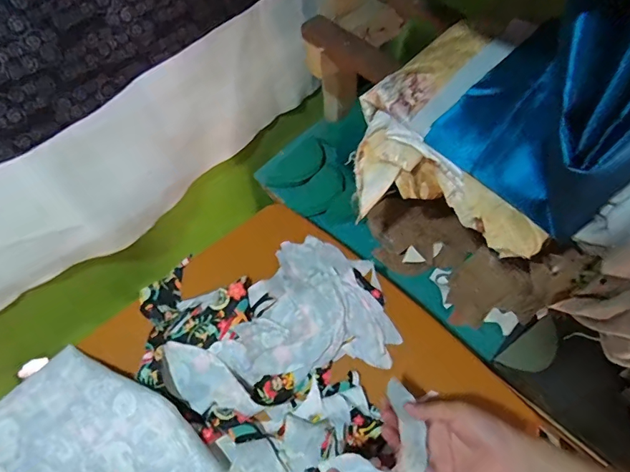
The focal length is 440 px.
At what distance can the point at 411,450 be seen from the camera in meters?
0.41

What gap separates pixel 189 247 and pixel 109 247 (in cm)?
25.8

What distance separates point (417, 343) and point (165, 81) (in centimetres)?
48.3

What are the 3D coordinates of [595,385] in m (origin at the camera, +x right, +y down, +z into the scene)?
(0.386, 0.207, 0.583)

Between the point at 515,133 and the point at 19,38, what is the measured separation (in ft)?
1.65

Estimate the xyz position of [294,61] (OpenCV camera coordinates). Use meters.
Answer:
(-0.034, -0.306, 0.792)

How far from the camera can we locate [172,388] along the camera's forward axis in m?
0.53

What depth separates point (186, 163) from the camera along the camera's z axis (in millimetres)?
724

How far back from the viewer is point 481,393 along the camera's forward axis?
20.18 inches

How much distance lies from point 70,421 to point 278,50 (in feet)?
2.01

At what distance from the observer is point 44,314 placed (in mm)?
825

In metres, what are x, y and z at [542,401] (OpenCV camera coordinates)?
(0.316, 0.230, 0.592)

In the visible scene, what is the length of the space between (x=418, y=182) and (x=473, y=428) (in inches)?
10.79

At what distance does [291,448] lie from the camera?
1.598ft

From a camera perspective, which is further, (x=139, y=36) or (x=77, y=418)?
(x=139, y=36)

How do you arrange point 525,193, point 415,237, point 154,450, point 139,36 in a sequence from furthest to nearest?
point 415,237, point 139,36, point 154,450, point 525,193

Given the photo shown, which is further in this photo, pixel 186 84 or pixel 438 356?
pixel 186 84

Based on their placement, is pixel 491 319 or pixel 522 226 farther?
pixel 491 319

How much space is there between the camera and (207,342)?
21.22 inches

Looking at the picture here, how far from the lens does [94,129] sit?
57.9 centimetres

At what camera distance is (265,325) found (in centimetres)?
56.0

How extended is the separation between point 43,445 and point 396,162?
0.51 metres

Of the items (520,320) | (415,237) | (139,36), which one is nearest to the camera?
(139,36)
